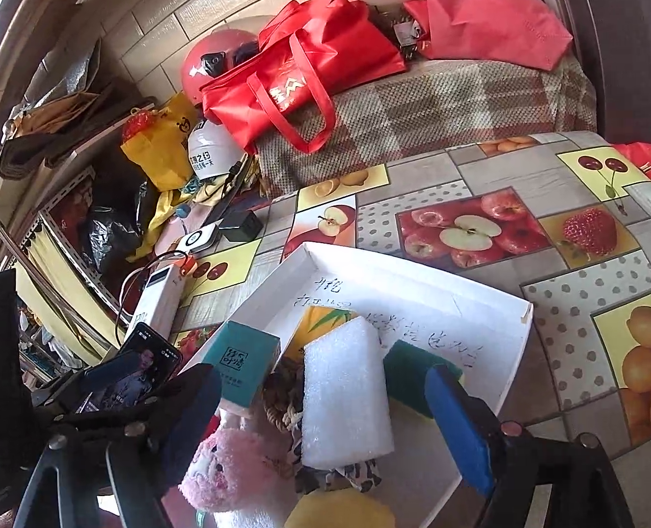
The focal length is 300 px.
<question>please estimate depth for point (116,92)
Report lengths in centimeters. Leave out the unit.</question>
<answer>71.4</answer>
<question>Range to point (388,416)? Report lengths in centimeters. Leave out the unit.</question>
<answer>14.8</answer>
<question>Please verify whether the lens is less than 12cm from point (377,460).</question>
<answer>No.</answer>
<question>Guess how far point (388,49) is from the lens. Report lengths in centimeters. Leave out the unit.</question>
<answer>46.2</answer>
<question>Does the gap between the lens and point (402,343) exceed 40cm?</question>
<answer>No.</answer>
